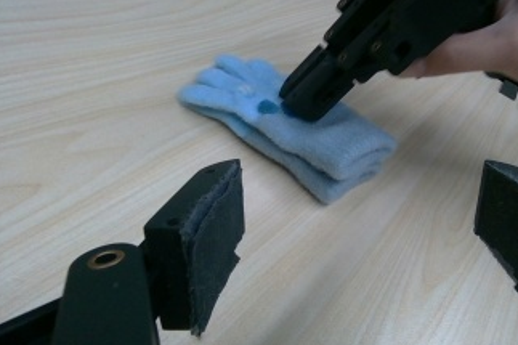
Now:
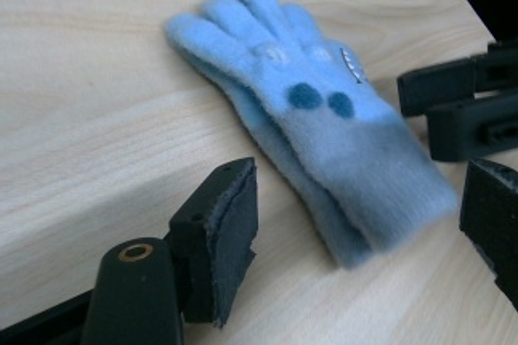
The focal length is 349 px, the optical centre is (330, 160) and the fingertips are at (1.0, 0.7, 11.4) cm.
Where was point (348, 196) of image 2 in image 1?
[309, 152]
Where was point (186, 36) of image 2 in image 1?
[189, 96]
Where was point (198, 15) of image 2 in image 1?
[194, 83]
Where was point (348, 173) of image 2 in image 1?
[304, 139]
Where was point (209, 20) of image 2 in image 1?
[201, 83]
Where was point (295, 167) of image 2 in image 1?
[274, 148]
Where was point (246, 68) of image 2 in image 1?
[228, 101]
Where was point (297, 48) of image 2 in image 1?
[260, 83]
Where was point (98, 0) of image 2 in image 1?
[135, 94]
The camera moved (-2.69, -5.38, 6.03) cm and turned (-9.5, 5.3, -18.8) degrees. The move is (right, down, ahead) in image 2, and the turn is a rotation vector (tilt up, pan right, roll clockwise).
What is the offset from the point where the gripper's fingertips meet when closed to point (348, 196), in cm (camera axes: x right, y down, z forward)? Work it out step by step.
Match in image 1: (309, 152)
Lens distortion: small
Without the rotation = (309, 152) rotated by (9.5, -5.3, 18.8) degrees = (290, 82)
Shift in y = 82 − 196 = -114 px
Pixels from centre = 82 − 160 = -78 px
Depth = (focal length × move down − pixels from centre × move ahead) ÷ shift = (349 × (-5.38) − (-78) × 6.03) ÷ (-114) = (-1877.62 − (-470.34)) ÷ (-114) = -1407.28 ÷ (-114) = 12.3 cm
Right of the camera = (x − centre x) × depth ÷ focal length = (348 − 330) × 12.3 ÷ 349 = 0.6 cm
Down from the camera = (y − centre y) × depth ÷ focal length = (196 − 160) × 12.3 ÷ 349 = 1.3 cm
Offset = (right, down, depth) − fingertips = (0.6, 1.3, 12.3) − (1.0, 0.7, 11.4) = (-0.4, 0.6, 0.9) cm
Between the fingers? maybe
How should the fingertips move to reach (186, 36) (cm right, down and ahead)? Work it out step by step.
Match in image 1: (189, 96)
Lens distortion: small
Without the rotation = (189, 96) rotated by (9.5, -5.3, 18.8) degrees = (182, -22)
Shift in y = -22 − 36 = -58 px
Pixels from centre = -22 − 160 = -182 px
Depth = (focal length × move down − pixels from centre × move ahead) ÷ shift = (349 × (-5.38) − (-182) × 6.03) ÷ (-58) = (-1877.62 − (-1097.46)) ÷ (-58) = -780.16 ÷ (-58) = 13.5 cm
Right of the camera = (x − centre x) × depth ÷ focal length = (186 − 330) × 13.5 ÷ 349 = -5.6 cm
Down from the camera = (y − centre y) × depth ÷ focal length = (36 − 160) × 13.5 ÷ 349 = -4.8 cm
Offset = (right, down, depth) − fingertips = (-5.6, -4.8, 13.5) − (1.0, 0.7, 11.4) = (-6.6, -5.5, 2.1) cm
Between the fingers? no
